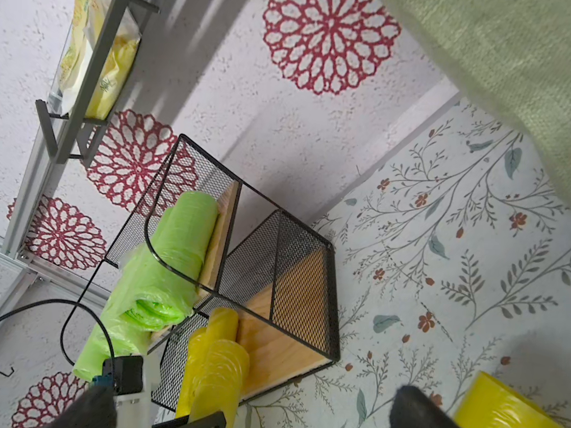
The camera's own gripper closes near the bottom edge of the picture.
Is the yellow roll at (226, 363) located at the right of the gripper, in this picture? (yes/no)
no
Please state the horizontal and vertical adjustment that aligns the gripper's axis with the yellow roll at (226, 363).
left: 0.036 meters / down: 0.285 meters
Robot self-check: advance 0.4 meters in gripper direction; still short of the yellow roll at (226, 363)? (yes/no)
no
